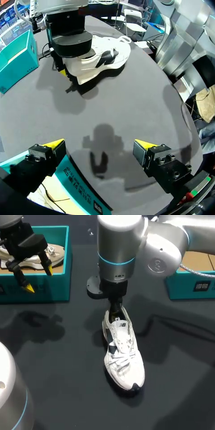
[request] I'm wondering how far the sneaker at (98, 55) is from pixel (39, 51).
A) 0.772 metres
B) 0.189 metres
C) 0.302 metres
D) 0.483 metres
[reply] D
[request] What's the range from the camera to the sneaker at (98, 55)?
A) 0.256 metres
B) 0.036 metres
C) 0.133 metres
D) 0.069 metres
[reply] A
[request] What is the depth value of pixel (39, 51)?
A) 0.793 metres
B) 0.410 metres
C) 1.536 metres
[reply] B
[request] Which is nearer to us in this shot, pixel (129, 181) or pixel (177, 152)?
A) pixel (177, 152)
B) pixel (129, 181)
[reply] B
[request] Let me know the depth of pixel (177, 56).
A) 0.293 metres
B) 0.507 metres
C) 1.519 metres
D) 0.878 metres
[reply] B
